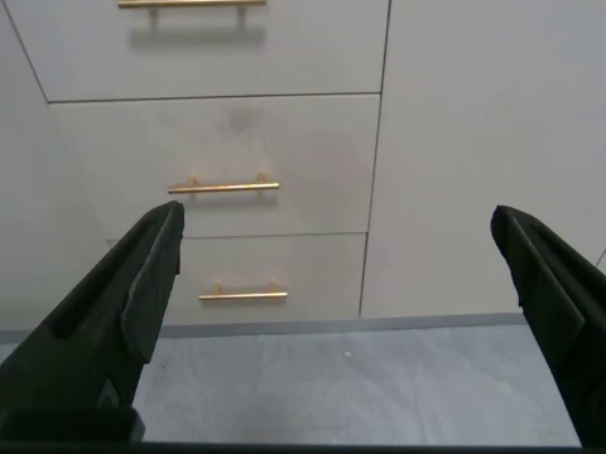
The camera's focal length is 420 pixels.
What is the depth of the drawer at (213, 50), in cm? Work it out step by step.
Physical size: about 38.7 cm
Opposite edges: (27, 50), (383, 50)
Size in the image = 383 - 27 = 356 px
Depth = focal length * physical size / size in the image = 420 * 38.7 / 356 = 45.7 cm
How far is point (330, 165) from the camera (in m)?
0.55
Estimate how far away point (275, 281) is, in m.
0.69
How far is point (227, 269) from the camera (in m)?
0.67
